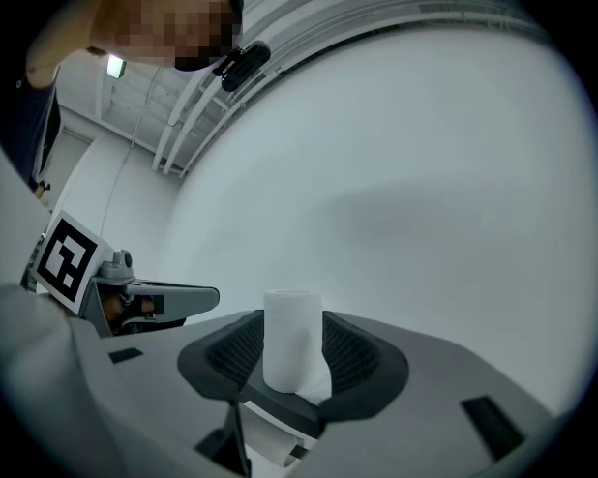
The camera's distance to the spot at (x=419, y=253) comes out to 17.0 cm.
The image puts the spot at (x=375, y=273) at a depth of 19.8 cm.
Along the camera's viewing axis, the spot at (x=383, y=196) is 21.7 cm out.
The spot at (x=207, y=210) appears at a camera distance of 66.7 cm.
The estimated depth of the spot at (x=294, y=129) from the camera is 42.3 cm.
Measured from the camera, the spot at (x=356, y=221) is 23.5 cm away.
Relative to the camera, the spot at (x=293, y=119) sits at a depth of 45.1 cm.
The direct distance between the spot at (x=383, y=196) and the spot at (x=356, y=221) works out to 6.1 cm.
